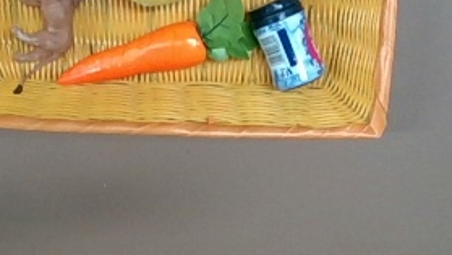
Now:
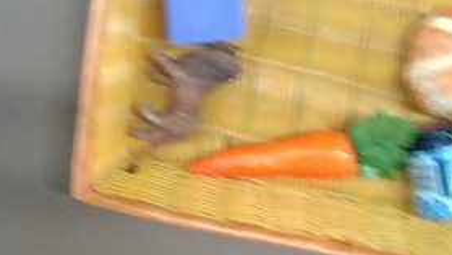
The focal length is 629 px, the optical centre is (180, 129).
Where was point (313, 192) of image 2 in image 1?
[177, 83]
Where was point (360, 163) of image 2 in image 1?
[208, 46]
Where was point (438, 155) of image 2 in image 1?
[282, 27]
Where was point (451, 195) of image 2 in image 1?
[297, 63]
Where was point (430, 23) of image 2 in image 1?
out of view
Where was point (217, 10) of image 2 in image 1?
out of view
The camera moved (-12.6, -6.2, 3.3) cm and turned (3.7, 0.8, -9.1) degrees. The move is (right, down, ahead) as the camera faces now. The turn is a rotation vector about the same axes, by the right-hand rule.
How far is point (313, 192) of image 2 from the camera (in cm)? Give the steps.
Same point in image 1: (177, 83)
Lens distortion: small
Corrected for the turn = (177, 83) rotated by (-3.7, -0.8, 9.1) degrees = (172, 123)
Shift in x = 172 - 313 = -141 px
Pixels from centre = 172 - 180 = -8 px
Depth = (focal length × move right - pixels from centre × move ahead) / shift = (629 × (-12.6) - (-8) × 3.3) / (-141) = (-7925.4 - (-26.4)) / (-141) = -7899 / (-141) = 56.0 cm
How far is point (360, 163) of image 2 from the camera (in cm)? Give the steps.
Same point in image 1: (208, 46)
Lens distortion: small
Corrected for the turn = (208, 46) rotated by (-3.7, -0.8, 9.1) degrees = (209, 92)
Shift in x = 209 - 360 = -151 px
Pixels from centre = 209 - 180 = 29 px
Depth = (focal length × move right - pixels from centre × move ahead) / shift = (629 × (-12.6) - 29 × 3.3) / (-151) = (-7925.4 - 95.7) / (-151) = -8021.1 / (-151) = 53.1 cm
